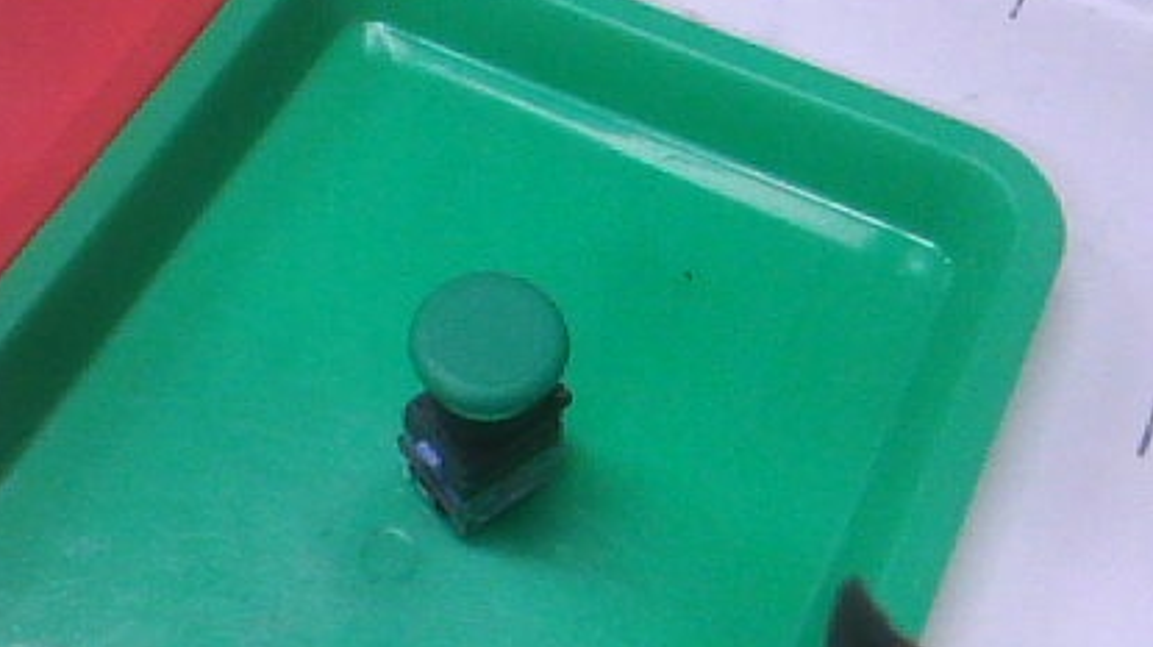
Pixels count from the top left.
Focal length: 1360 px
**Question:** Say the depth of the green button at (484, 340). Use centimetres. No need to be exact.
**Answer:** About 31 cm

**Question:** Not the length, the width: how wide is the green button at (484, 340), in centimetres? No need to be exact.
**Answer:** About 4 cm

